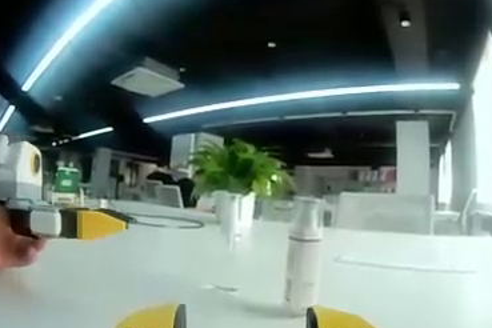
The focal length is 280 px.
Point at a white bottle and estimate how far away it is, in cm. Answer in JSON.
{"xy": [307, 215], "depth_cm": 27.3}
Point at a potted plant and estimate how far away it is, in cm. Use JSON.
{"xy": [239, 168], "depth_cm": 95.4}
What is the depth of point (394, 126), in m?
5.044
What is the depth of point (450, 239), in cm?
77.9
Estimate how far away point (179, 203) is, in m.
3.080
